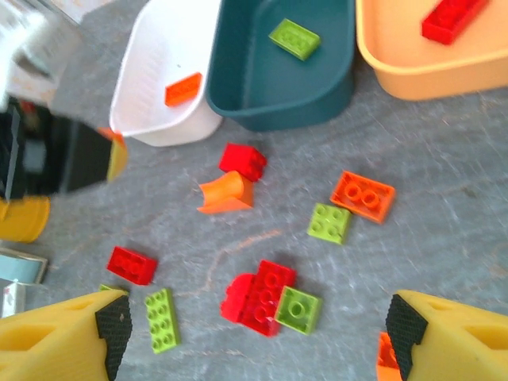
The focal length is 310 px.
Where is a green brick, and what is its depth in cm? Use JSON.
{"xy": [298, 309], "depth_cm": 27.8}
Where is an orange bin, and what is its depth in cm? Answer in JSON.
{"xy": [454, 67], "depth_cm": 23.4}
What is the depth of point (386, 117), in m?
0.314
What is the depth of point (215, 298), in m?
0.338
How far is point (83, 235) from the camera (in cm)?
47.5
